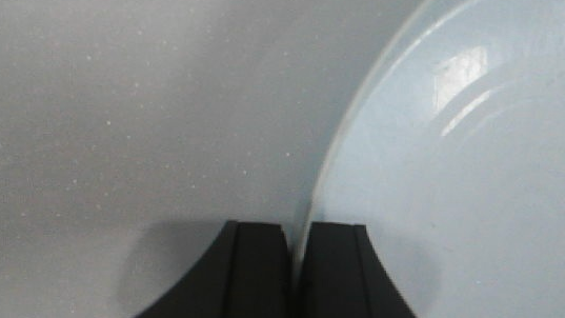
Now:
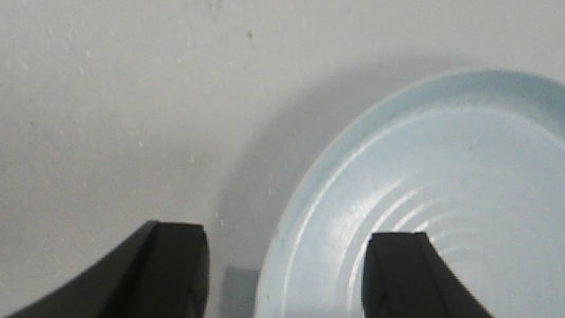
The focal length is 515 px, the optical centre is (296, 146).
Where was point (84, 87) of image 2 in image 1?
out of view
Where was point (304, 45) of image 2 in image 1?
out of view
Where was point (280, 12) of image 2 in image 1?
out of view
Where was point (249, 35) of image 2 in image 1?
out of view
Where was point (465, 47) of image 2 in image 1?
out of view
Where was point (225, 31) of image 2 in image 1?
out of view
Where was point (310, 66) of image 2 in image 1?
out of view
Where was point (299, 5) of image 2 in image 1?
out of view
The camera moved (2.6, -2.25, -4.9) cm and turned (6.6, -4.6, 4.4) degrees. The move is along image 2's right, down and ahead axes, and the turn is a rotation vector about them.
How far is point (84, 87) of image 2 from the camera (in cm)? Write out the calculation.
In image 1: out of view, so can't triangulate
Estimated depth ≈ 17.1 cm
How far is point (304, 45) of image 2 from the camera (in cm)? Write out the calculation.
In image 1: out of view, so can't triangulate
Estimated depth ≈ 19.0 cm
